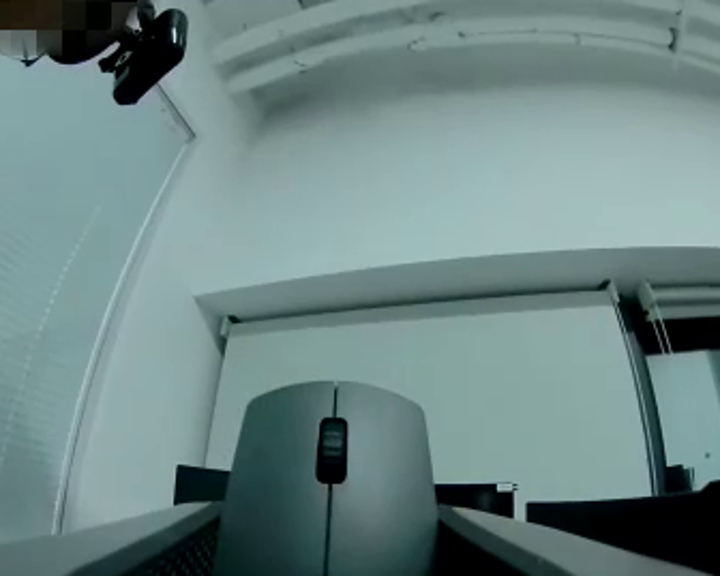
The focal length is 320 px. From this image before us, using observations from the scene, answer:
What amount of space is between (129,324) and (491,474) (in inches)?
39.87

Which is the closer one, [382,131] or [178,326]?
[178,326]

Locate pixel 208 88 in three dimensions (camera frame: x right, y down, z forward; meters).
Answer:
(-0.620, -0.883, 1.253)

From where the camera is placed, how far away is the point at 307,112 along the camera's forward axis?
1.599m

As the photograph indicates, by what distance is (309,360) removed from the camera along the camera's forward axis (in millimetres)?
958

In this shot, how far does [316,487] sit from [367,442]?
2.1 centimetres

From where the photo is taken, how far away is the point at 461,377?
0.827 metres

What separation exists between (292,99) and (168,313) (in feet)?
4.746

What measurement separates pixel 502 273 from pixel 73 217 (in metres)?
1.134

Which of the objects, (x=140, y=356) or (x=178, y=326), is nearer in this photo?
(x=140, y=356)

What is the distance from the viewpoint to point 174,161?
1.046 m

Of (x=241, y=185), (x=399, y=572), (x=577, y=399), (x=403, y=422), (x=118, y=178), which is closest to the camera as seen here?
(x=399, y=572)

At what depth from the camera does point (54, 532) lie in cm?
39.4

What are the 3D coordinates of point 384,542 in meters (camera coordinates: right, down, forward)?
(0.008, 0.072, 0.075)

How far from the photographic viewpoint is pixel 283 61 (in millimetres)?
1304

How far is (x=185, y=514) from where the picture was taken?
0.078 metres

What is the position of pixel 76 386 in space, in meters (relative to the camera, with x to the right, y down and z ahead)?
(-0.668, 0.203, 0.576)

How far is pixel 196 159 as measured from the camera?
1.132 meters

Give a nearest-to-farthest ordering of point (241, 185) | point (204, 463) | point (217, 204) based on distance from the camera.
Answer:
1. point (204, 463)
2. point (217, 204)
3. point (241, 185)

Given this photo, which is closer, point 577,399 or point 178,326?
point 577,399

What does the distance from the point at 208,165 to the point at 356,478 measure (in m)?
1.388

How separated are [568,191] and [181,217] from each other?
1.234 metres

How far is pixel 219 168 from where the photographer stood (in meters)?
1.279
